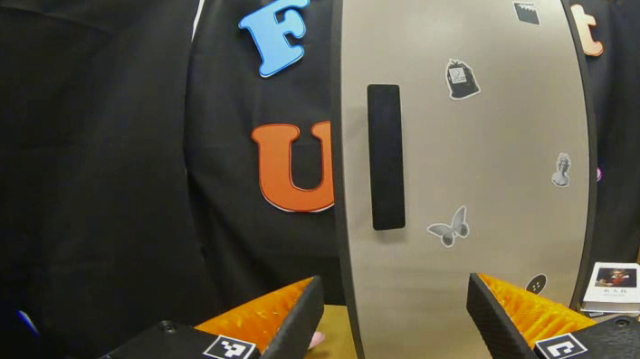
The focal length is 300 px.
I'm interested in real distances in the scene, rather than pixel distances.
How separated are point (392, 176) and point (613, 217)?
98.4 cm

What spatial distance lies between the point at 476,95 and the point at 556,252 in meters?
0.31

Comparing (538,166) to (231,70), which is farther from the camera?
(231,70)

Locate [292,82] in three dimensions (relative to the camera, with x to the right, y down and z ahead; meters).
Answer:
(-0.101, -0.349, 0.893)

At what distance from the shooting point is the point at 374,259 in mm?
364

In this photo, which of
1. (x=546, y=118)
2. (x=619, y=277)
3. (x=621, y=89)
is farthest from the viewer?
(x=621, y=89)

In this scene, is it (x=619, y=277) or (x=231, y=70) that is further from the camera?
(x=231, y=70)

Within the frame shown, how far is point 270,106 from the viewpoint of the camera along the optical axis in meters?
0.91

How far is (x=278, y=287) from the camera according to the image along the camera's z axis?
3.062ft

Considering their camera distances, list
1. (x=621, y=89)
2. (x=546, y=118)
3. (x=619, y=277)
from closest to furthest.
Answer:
(x=546, y=118) → (x=619, y=277) → (x=621, y=89)

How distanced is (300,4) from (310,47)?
244mm

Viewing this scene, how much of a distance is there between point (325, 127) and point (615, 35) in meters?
1.28

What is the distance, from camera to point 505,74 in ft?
1.03

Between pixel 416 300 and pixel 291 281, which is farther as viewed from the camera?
pixel 291 281

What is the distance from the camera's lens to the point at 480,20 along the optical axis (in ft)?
1.02

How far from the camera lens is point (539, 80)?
30.6 cm

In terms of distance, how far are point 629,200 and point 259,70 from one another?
145.8cm

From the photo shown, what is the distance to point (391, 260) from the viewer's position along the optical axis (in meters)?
0.36

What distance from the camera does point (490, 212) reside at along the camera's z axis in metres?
0.34

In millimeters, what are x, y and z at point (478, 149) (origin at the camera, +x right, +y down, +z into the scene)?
(202, -42, 330)

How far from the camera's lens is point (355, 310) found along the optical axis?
0.38m

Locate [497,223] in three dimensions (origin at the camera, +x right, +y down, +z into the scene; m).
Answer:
(0.235, 0.075, 0.336)

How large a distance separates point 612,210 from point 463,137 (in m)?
0.90
